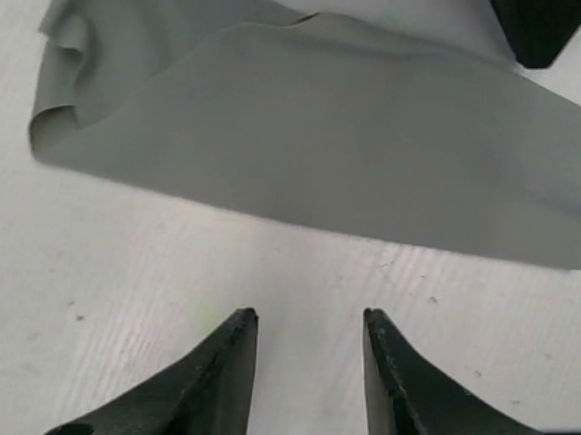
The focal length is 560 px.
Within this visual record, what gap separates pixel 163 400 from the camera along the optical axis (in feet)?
0.287

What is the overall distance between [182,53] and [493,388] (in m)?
0.186

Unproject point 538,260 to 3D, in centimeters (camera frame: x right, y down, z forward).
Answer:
(10.6, 1.8, 22.7)

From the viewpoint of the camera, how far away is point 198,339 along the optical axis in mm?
220

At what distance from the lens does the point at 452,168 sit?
0.226 m

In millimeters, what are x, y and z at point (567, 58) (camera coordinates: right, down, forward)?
(120, -69, 230)

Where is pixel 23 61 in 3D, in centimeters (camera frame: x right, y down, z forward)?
(-10.1, -5.9, 22.1)

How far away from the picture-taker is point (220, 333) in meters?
0.124

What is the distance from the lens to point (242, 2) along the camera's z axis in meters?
0.225

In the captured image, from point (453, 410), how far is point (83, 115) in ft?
0.615

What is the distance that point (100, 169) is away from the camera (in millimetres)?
220

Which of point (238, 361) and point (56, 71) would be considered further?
point (56, 71)

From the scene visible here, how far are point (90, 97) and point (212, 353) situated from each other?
0.478 feet

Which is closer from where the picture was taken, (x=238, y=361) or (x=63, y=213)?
(x=238, y=361)

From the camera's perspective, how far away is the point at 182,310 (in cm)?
22.0

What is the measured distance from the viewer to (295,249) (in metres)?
0.222

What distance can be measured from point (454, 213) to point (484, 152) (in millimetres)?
29

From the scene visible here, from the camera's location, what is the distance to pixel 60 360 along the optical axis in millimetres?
217

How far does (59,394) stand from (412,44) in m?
0.196

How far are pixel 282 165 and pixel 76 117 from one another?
8.1 centimetres
